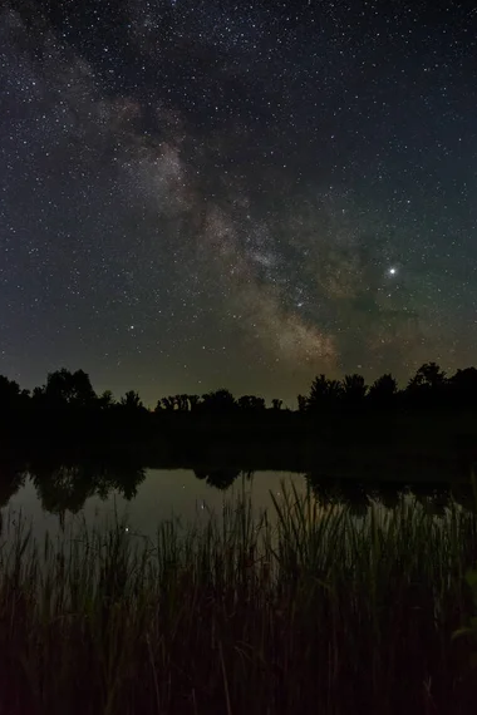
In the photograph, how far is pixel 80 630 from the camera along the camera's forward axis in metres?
3.73

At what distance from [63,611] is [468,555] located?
3.24m

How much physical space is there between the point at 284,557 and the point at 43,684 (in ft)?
6.02

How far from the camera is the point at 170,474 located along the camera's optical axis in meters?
22.0

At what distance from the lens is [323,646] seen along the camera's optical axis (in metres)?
3.68

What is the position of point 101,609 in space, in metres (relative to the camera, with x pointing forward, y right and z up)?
(3.69, -0.76, -1.40)

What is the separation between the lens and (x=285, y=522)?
14.7 feet

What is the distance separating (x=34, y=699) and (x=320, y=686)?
1.43 meters

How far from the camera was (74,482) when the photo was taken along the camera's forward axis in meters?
19.8

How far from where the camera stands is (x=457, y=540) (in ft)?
13.5

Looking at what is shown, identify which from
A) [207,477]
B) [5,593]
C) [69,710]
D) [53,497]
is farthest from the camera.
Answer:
[207,477]

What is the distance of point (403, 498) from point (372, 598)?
138 cm

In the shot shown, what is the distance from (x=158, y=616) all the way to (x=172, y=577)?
35 centimetres

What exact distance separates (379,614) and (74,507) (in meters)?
10.6

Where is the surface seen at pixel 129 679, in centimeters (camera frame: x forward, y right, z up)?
(328, -54, -159)

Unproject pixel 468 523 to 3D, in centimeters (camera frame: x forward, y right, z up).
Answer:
(601, 208, -151)

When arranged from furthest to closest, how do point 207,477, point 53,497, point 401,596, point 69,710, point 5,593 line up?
point 207,477 > point 53,497 > point 5,593 > point 401,596 > point 69,710

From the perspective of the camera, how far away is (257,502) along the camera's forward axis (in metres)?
16.4

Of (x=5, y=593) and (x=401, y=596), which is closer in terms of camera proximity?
(x=401, y=596)

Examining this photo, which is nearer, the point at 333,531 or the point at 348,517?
the point at 333,531

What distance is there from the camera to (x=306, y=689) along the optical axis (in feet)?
11.2

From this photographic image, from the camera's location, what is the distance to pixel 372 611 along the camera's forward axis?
3711 millimetres

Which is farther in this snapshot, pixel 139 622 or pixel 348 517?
pixel 348 517
